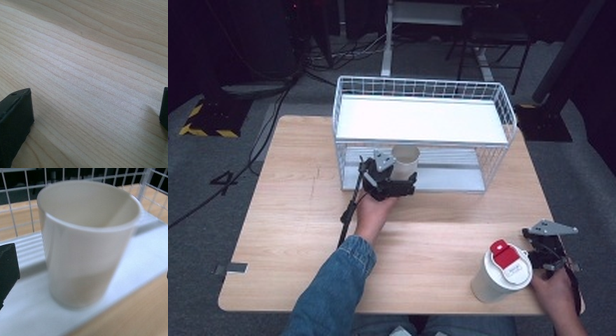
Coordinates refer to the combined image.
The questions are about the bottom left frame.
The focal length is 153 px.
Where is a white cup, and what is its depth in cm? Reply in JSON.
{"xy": [86, 239], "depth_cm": 8.7}
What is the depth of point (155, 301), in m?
0.190
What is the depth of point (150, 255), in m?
0.227
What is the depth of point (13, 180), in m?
1.940
